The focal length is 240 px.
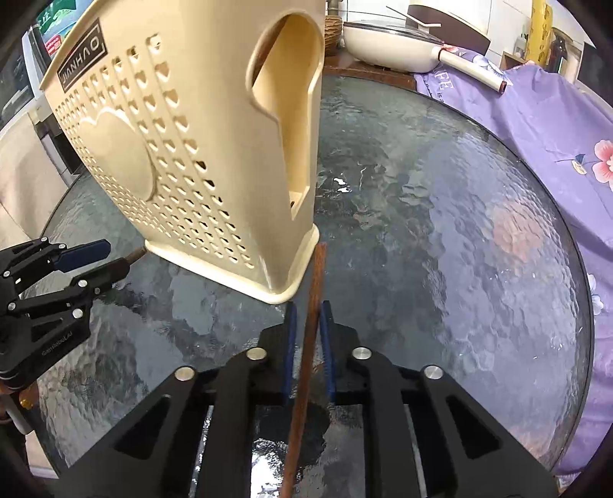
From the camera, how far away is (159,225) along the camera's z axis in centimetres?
11.2

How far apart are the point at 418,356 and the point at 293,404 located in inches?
2.92

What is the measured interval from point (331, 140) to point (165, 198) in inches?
7.90

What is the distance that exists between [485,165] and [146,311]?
373 millimetres

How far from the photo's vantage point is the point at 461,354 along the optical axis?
109 mm

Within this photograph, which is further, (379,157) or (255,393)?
(379,157)

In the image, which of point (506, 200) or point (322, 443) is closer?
point (322, 443)

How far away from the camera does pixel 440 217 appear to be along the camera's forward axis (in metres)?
0.17

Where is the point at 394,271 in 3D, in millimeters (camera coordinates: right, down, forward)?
(57, 15, 145)

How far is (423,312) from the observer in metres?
0.13

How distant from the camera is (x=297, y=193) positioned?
0.349ft

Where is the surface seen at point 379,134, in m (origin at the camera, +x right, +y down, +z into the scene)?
(0.086, -0.133, 0.245)

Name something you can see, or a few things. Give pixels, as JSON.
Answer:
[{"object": "purple flowered cloth", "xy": [536, 126]}, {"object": "white pan", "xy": [395, 42]}]

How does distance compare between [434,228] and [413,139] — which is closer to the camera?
[434,228]

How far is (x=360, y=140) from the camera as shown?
236 mm

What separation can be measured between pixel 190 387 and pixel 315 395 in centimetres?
7.1

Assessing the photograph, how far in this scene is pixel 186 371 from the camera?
0.209 ft

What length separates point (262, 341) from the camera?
0.09m
